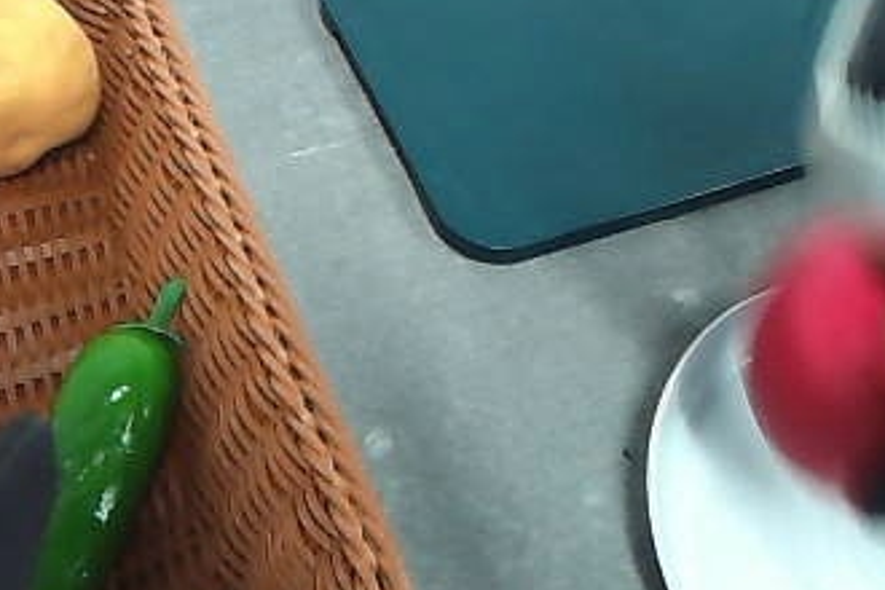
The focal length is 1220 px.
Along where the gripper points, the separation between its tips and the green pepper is 0.18 m.
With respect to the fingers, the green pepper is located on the left.
